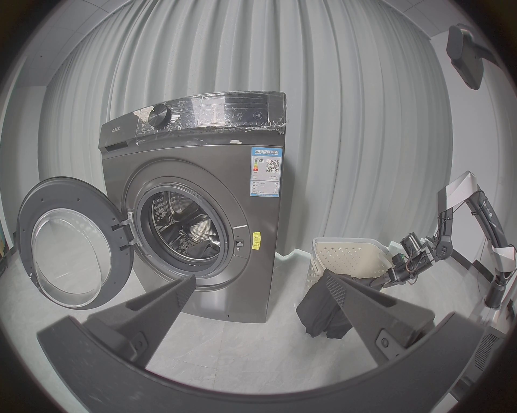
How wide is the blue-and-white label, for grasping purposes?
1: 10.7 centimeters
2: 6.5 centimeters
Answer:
2: 6.5 centimeters
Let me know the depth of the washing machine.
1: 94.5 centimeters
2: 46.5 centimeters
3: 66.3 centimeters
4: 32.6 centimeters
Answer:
2: 46.5 centimeters
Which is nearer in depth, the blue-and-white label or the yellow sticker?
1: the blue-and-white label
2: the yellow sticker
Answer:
1: the blue-and-white label
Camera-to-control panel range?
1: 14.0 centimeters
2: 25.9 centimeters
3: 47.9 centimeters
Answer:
2: 25.9 centimeters
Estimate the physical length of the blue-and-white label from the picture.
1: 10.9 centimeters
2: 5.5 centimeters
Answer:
1: 10.9 centimeters
